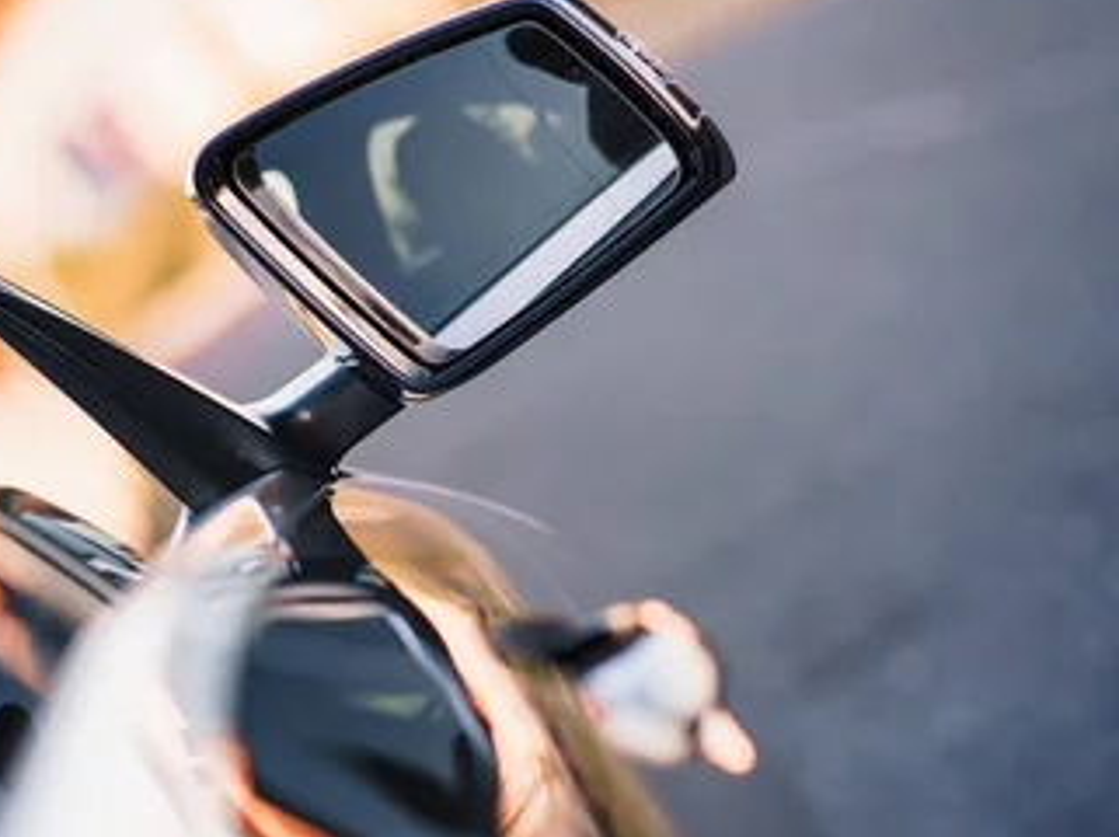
The black mirror housing @ (461,186) — depth?
1.31 m
Which would the camera see as farther away: the mirror mounting arm @ (325,409) or point (50,660)?
the mirror mounting arm @ (325,409)
does point (353,204) sit further than 3 m away from the lens
no
If I drew a straight line from the mirror mounting arm @ (325,409) to the black mirror housing @ (461,186), how long would it be?
0.12 m
Along the viewing direction, how far away is point (496,238)?
1.31 m
From where this photo was taken, how far away is point (259,137)?
1.28 m
